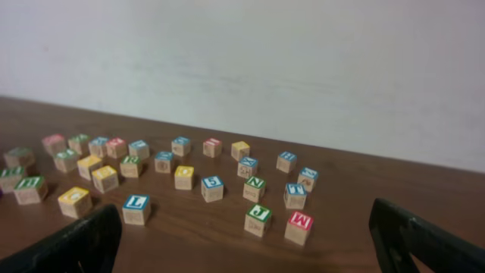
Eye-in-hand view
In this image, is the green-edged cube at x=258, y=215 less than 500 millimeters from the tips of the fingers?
yes
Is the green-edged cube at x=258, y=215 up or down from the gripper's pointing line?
down
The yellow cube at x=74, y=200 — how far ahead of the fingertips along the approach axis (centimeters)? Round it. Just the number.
21
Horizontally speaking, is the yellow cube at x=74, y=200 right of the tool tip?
no
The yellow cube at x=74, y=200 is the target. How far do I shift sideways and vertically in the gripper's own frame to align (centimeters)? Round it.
left by 24, down by 16
